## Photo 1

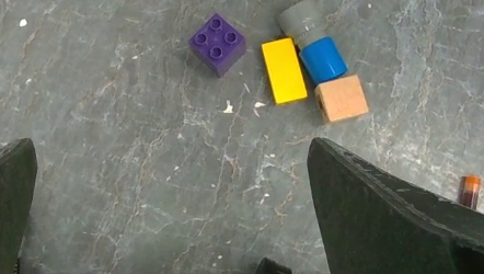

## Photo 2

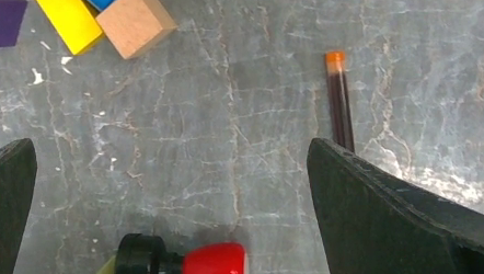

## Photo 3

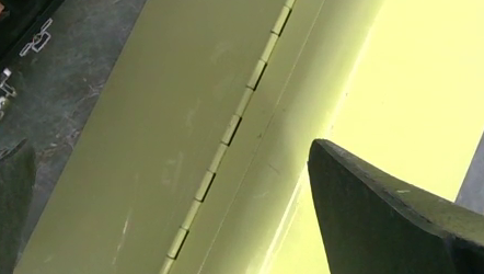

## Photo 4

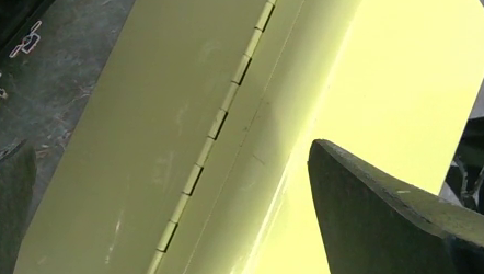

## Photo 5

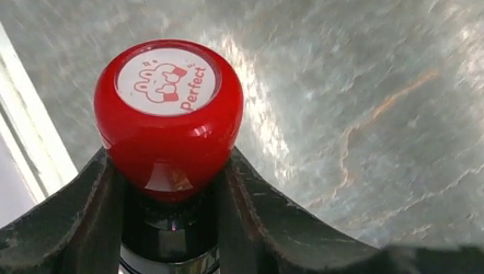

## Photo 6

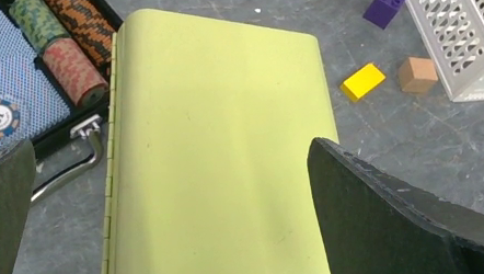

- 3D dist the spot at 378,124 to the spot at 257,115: 29.0 centimetres
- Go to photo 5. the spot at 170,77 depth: 11.5 centimetres
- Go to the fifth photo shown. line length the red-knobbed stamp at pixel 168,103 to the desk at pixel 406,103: 29.4 centimetres
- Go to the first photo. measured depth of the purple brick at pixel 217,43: 35.9 centimetres
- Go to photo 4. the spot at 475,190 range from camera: 42.0 centimetres
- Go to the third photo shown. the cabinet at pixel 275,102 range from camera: 18.7 centimetres
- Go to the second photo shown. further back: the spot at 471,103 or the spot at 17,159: the spot at 471,103
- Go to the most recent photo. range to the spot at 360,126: 55.5 centimetres
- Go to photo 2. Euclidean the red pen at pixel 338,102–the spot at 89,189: 17.1 centimetres
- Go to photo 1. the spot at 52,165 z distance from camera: 39.1 centimetres
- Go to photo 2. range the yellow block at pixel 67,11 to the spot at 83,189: 11.9 centimetres
